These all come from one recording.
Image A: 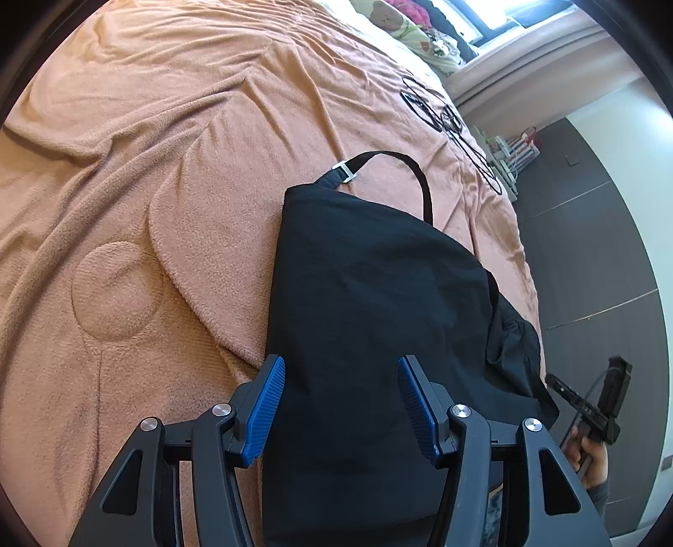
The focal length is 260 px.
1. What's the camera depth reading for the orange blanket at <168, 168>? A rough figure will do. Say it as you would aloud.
Thirteen centimetres
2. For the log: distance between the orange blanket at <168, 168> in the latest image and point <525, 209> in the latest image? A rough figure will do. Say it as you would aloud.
One hundred eighty-two centimetres
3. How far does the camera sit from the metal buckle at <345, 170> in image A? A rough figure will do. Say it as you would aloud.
Twenty-two centimetres
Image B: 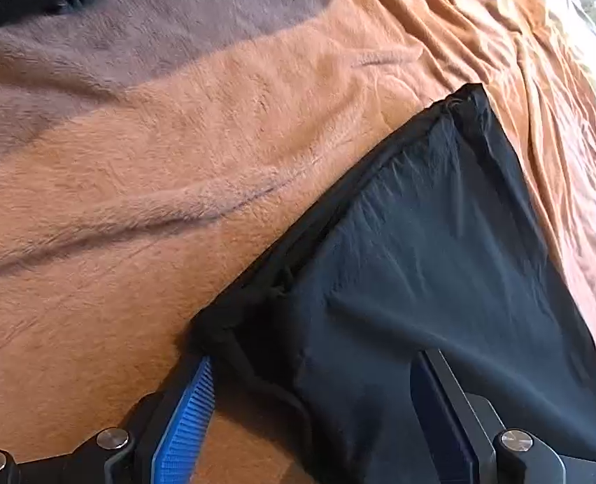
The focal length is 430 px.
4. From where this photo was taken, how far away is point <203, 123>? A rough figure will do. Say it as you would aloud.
Fourteen centimetres
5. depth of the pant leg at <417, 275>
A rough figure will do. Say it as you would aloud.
Eighteen centimetres
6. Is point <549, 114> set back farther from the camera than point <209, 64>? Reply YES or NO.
YES
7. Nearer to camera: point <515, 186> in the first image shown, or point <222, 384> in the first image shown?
Point <222, 384> in the first image shown
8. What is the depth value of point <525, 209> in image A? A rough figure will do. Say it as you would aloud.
One hundred twenty-nine centimetres
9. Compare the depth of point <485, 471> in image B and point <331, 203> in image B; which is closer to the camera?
Point <485, 471> in image B
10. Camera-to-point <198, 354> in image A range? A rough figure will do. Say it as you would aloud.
Eleven centimetres
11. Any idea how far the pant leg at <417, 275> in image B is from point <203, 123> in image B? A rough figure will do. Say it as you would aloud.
Eleven centimetres
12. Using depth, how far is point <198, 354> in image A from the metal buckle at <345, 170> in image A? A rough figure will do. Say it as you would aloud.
Nineteen centimetres
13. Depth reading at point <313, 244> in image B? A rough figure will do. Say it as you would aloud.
Fifteen centimetres
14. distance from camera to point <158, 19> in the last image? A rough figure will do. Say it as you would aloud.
Fourteen centimetres
